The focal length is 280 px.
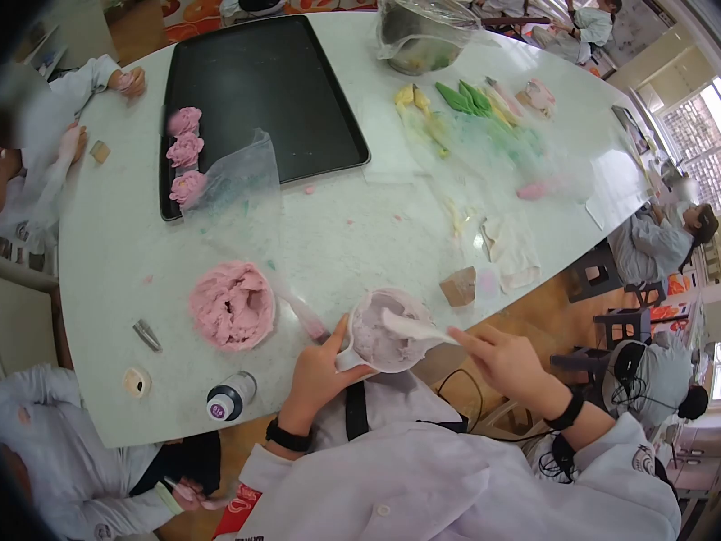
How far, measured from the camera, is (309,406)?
31.9 centimetres

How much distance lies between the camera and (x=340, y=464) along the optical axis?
0.720 feet

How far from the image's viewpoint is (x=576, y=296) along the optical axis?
1.510m

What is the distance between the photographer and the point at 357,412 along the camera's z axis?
0.378 metres

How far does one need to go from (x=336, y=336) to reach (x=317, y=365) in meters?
0.047

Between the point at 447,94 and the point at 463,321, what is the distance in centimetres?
54.0

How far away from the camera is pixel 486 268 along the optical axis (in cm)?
38.6

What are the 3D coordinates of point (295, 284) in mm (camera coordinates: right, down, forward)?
(-103, 22, 430)

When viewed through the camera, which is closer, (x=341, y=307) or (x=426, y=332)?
(x=426, y=332)

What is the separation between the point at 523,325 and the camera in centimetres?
146.1

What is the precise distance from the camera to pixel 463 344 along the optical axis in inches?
12.69

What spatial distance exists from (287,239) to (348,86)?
0.375 metres

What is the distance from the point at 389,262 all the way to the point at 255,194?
0.242 m

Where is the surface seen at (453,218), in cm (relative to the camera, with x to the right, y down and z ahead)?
(17.5, -9.8, 50.0)

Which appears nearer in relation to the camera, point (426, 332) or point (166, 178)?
point (426, 332)

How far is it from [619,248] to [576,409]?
1.525 m

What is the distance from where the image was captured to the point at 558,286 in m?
1.477

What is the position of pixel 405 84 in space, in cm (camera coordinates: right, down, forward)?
(10.1, -44.7, 55.4)

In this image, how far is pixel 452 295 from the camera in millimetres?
444

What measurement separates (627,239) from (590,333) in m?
0.906
